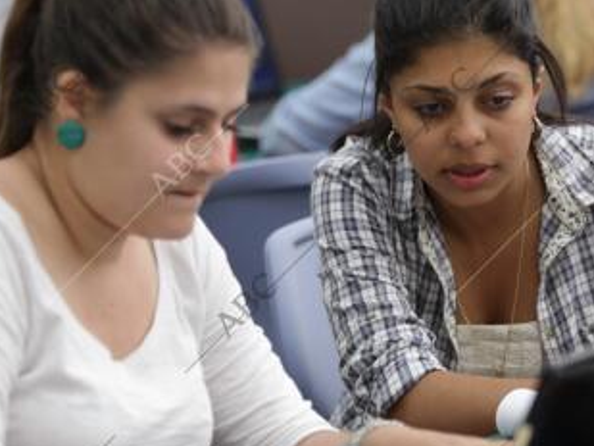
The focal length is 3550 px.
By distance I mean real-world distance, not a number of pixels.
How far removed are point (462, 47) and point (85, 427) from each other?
1.13 meters

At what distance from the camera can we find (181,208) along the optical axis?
3488mm

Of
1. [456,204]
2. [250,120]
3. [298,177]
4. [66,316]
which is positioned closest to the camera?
[66,316]

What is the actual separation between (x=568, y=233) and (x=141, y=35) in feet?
4.20

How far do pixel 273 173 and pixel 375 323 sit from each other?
1540 mm

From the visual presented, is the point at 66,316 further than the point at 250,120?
No

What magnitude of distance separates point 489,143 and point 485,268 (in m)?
0.36

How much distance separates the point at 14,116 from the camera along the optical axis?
3.67m

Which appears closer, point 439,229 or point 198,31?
point 198,31

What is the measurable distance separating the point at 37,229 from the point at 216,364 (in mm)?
458

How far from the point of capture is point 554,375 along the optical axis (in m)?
2.50

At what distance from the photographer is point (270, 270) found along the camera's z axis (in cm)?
477

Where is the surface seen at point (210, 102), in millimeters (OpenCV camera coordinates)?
(-85, -117, 3477)

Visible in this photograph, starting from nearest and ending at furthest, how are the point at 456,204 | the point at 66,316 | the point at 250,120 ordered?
the point at 66,316 < the point at 456,204 < the point at 250,120

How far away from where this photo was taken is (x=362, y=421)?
14.5 ft

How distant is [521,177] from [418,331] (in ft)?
1.02

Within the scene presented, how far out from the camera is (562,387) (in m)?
2.51

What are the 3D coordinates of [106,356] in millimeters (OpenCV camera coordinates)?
(-189, 133, 3530)

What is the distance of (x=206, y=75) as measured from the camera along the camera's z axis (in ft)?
11.4

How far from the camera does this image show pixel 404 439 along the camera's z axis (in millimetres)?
3570

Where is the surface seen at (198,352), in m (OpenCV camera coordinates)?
(-0.11, 0.14, 3.83)

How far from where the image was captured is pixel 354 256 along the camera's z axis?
4.53m

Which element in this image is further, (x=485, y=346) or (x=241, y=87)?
(x=485, y=346)
